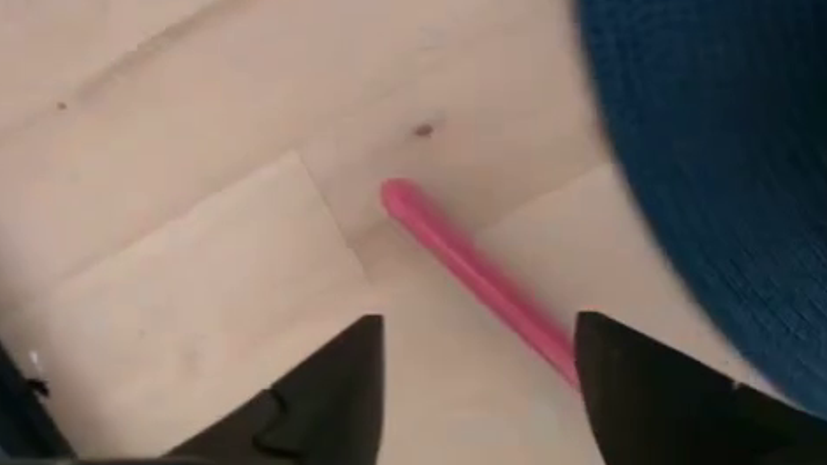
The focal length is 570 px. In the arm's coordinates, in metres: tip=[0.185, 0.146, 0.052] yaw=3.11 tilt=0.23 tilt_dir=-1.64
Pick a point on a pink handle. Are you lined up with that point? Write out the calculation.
Pink handle: pixel (412, 210)
Going straight down, the gripper lands at: (456, 274)
Error right in the image ≈ -0.013 m
Error up in the image ≈ 0.020 m
Image right, in the arm's axes = (cos(yaw), sin(yaw)) = (cos(3.11), sin(3.11)) = (-1.000, 0.032)
Image up, in the arm's axes = (-sin(yaw), cos(yaw)) = (-0.032, -1.000)
Move = error right × image right + error up × image up = -0.013 × (-1.000, 0.032) + 0.020 × (-0.032, -1.000) = (0.012, -0.020) m
New position = tip + move = (0.185, 0.146) + (0.012, -0.020) = (0.197, 0.126) m
Length of the move = √(0.012² + (-0.020)²) = 0.023 m
Lined up (within 0.02 m)? 0.023 ≥ 0.02, so no
